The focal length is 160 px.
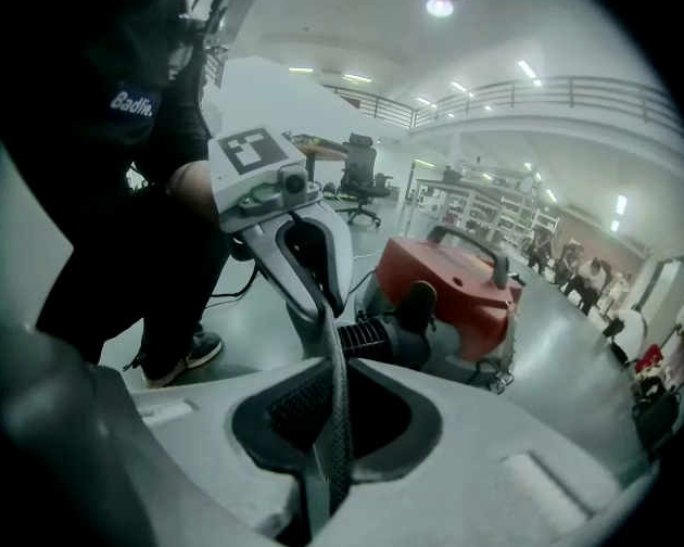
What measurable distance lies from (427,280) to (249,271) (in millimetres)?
950

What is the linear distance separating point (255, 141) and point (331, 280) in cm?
16.2

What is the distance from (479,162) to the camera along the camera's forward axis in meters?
2.67

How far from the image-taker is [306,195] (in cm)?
15.4

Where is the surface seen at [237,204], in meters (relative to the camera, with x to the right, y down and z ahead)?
(-0.097, -0.064, 0.130)

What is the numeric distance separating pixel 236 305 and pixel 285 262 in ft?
2.33

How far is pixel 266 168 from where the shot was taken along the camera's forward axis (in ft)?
0.42

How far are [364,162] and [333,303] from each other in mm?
2399

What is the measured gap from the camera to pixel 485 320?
0.14 meters

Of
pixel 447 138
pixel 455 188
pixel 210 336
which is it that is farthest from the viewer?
pixel 447 138

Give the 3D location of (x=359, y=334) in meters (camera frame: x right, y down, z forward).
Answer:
(0.016, 0.057, 0.144)

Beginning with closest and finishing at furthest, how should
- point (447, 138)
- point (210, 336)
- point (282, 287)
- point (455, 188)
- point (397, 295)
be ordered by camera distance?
1. point (282, 287)
2. point (397, 295)
3. point (210, 336)
4. point (455, 188)
5. point (447, 138)

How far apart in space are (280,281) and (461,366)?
21.9 cm

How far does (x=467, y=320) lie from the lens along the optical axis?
0.479 feet

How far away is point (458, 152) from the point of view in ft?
9.81

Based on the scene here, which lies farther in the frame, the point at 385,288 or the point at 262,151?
the point at 385,288

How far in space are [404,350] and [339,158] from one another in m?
1.81

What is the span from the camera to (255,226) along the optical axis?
13.7 centimetres

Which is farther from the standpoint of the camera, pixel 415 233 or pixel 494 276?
pixel 415 233

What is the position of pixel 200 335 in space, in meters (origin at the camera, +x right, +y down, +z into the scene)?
(-0.536, 0.236, 0.479)

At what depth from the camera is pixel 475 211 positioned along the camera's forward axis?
9.626ft

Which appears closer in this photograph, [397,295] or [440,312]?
[440,312]

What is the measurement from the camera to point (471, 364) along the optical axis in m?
0.15
